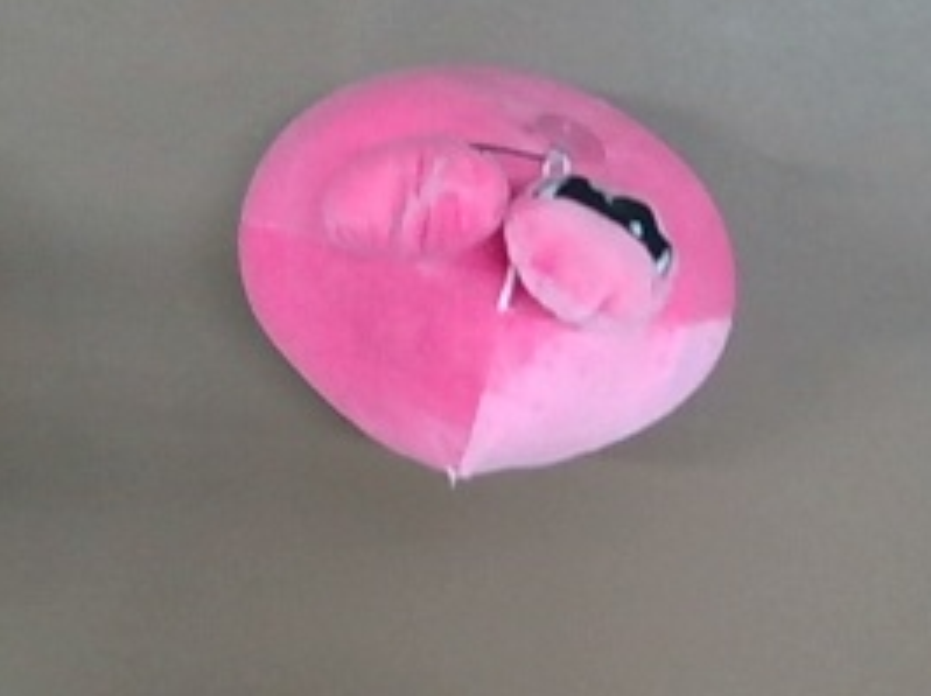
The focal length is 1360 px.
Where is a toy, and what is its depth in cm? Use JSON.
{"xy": [481, 260], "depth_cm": 44.6}
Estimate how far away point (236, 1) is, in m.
0.581
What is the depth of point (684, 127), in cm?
58.2
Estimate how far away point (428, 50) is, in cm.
58.1
